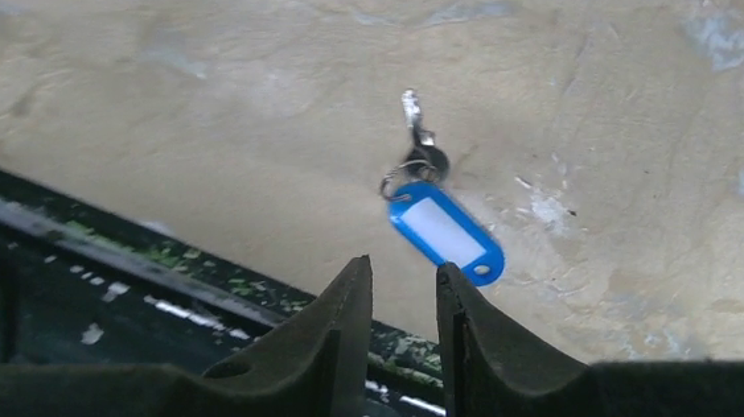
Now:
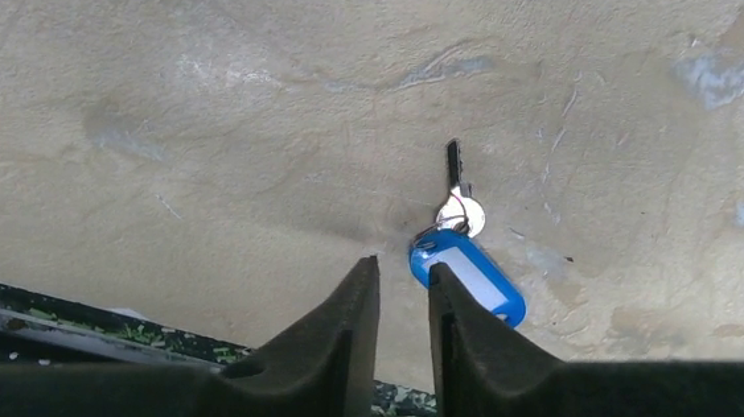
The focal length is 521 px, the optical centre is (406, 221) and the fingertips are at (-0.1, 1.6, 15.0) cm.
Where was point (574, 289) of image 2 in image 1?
[575, 245]
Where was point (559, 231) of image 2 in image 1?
[564, 183]
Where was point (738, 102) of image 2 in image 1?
out of view
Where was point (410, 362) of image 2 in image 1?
[412, 305]
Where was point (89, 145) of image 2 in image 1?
[141, 58]
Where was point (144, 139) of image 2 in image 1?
[191, 56]
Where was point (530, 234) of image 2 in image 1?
[536, 183]
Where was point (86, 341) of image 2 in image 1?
[116, 259]
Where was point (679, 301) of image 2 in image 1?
[678, 269]
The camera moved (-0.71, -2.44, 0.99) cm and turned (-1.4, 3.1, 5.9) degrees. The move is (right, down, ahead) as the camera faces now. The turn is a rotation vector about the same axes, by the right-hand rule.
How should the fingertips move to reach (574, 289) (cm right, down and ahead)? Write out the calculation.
Same point in image 1: (575, 245)
Lens distortion: small
Corrected for the turn = (575, 245) rotated by (1.4, -3.1, -5.9) degrees = (545, 216)
Parallax in y = 216 - 289 = -73 px
Pixels from centre = 216 - 221 = -5 px
Depth = (focal length × move down - pixels from centre × move ahead) / parallax = (521 × (-2.44) - (-5) × 0.99) / (-73) = (-1271.24 - (-4.95)) / (-73) = -1266.29 / (-73) = 17.3 cm
Right of the camera = (x - centre x) × depth / focal length = (574 - 406) × 17.3 / 521 = 5.6 cm
Down from the camera = (y - centre y) × depth / focal length = (289 - 221) × 17.3 / 521 = 2.3 cm
Offset = (right, down, depth) - fingertips = (5.6, 2.3, 17.3) - (-0.1, 1.6, 15.0) = (5.7, 0.7, 2.3) cm
Between the fingers? no
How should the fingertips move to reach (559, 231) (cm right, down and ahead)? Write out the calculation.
Same point in image 1: (564, 183)
Lens distortion: small
Corrected for the turn = (564, 183) rotated by (1.4, -3.1, -5.9) degrees = (529, 156)
Parallax in y = 156 - 231 = -75 px
Pixels from centre = 156 - 221 = -65 px
Depth = (focal length × move down - pixels from centre × move ahead) / parallax = (521 × (-2.44) - (-65) × 0.99) / (-75) = (-1271.24 - (-64.35)) / (-75) = -1206.89 / (-75) = 16.1 cm
Right of the camera = (x - centre x) × depth / focal length = (559 - 406) × 16.1 / 521 = 4.7 cm
Down from the camera = (y - centre y) × depth / focal length = (231 - 221) × 16.1 / 521 = 0.3 cm
Offset = (right, down, depth) - fingertips = (4.7, 0.3, 16.1) - (-0.1, 1.6, 15.0) = (4.8, -1.3, 1.1) cm
Between the fingers? no
